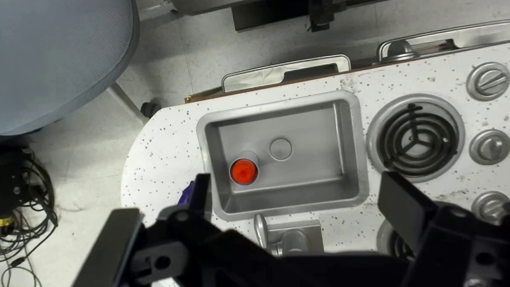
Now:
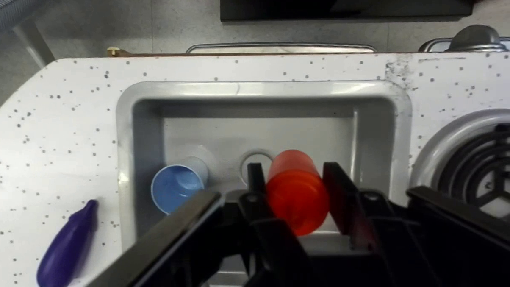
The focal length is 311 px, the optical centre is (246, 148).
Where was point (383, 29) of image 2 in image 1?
[371, 9]
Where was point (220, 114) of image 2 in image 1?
[252, 119]
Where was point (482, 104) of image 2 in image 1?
[399, 93]
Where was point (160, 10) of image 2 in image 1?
[187, 30]
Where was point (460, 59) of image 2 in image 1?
[381, 70]
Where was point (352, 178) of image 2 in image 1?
[339, 141]
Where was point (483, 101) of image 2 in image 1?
[399, 92]
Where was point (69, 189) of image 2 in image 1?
[178, 177]
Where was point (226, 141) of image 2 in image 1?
[258, 134]
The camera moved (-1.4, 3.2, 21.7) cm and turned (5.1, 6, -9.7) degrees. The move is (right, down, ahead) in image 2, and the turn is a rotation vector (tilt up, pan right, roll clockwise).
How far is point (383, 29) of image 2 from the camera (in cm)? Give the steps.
Same point in image 1: (371, 9)
Lens distortion: small
Without the rotation = (371, 9) rotated by (-5.1, -6, 9.7) degrees = (349, 64)
Shift in y = 64 - 29 = 35 px
Pixels from centre = 64 - 148 = -84 px
Depth = (focal length * move down - pixels from centre * move ahead) / shift = (311 * 3.2 - (-84) * 21.7) / 35 = (995.2 - (-1822.8)) / 35 = 2818 / 35 = 80.5 cm
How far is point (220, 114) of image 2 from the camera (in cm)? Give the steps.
Same point in image 1: (252, 119)
Lens distortion: small
Without the rotation = (252, 119) rotated by (-5.1, -6, 9.7) degrees = (222, 145)
Shift in y = 145 - 114 = 31 px
Pixels from centre = 145 - 148 = -3 px
Depth = (focal length * move down - pixels from centre * move ahead) / shift = (311 * 3.2 - (-3) * 21.7) / 31 = (995.2 - (-65.1)) / 31 = 1060.3 / 31 = 34.2 cm
